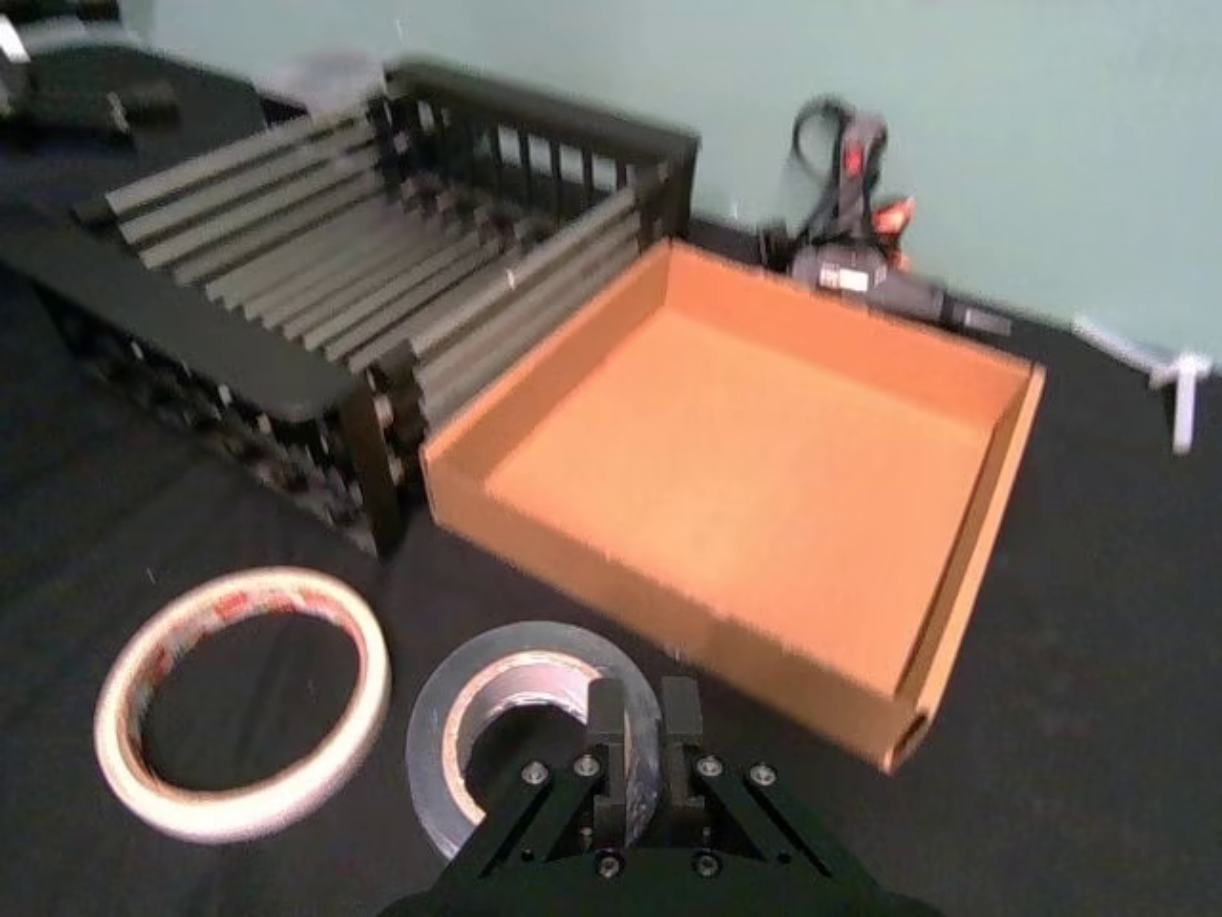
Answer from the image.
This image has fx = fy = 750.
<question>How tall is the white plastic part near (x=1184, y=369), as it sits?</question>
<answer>2.3 cm</answer>
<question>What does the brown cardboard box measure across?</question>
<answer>20.3 cm</answer>
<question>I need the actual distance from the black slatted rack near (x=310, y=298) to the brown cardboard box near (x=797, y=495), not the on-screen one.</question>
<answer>28.1 cm</answer>
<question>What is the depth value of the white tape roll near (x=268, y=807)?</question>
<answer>22.4 cm</answer>
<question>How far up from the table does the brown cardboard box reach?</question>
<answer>3.8 cm</answer>
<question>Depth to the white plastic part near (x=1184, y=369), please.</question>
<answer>38.2 cm</answer>
